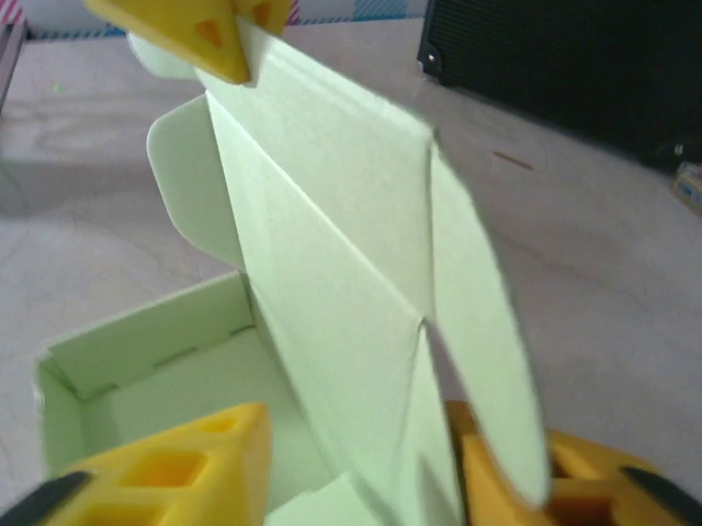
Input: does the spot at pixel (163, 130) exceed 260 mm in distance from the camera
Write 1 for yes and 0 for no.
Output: 0
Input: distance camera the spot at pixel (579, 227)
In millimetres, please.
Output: about 345 mm
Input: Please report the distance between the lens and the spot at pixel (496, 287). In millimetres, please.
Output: about 51 mm
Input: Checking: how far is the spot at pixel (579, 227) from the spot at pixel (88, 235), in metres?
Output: about 0.37 m
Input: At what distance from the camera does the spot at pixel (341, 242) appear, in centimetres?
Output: about 9 cm
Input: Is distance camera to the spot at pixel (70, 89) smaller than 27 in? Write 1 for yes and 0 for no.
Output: 1
